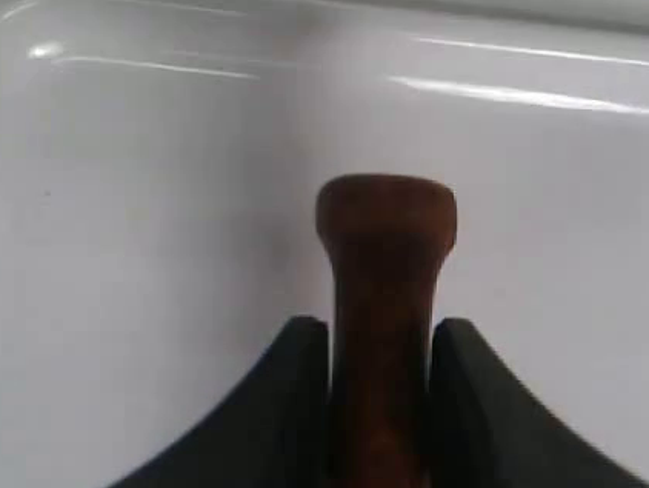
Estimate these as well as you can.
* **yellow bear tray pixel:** Yellow bear tray not visible
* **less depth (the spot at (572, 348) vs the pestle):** pestle
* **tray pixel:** (111, 171)
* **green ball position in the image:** Not in the image
